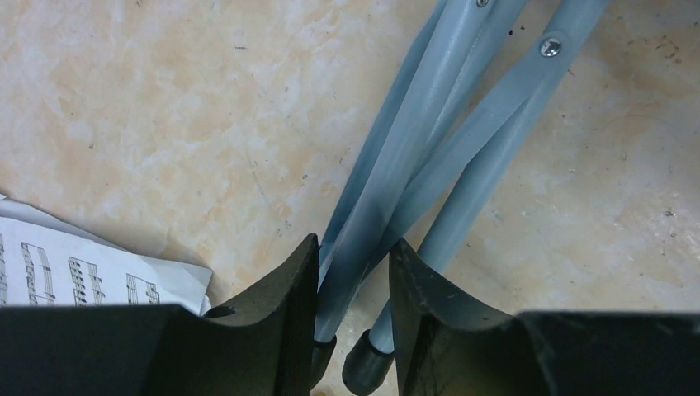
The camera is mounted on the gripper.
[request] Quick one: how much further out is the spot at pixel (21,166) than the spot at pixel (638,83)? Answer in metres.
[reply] 0.112 m
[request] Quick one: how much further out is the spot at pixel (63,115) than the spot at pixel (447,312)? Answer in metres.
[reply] 0.174 m
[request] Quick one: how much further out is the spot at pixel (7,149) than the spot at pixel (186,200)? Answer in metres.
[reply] 0.047 m
